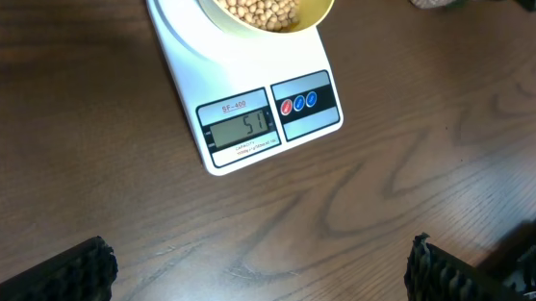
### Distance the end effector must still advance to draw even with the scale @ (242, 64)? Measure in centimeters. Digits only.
21.3

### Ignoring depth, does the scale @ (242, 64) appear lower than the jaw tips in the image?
no

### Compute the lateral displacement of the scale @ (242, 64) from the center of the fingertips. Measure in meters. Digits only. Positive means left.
+0.018

